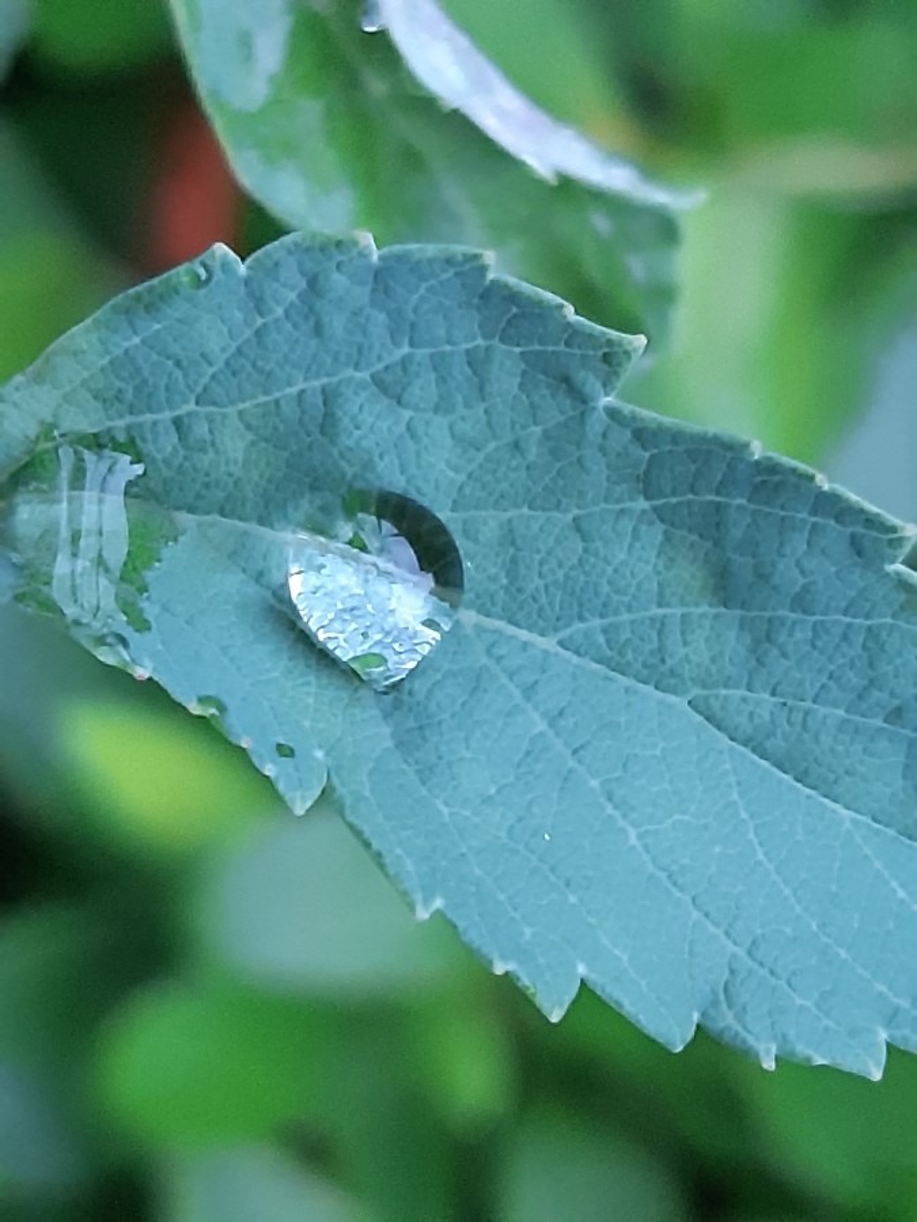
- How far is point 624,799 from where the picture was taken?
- 15.1 centimeters.
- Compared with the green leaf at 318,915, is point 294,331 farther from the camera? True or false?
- False.
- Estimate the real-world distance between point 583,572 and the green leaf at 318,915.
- 6.5 centimeters.
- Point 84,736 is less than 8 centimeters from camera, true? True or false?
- False.
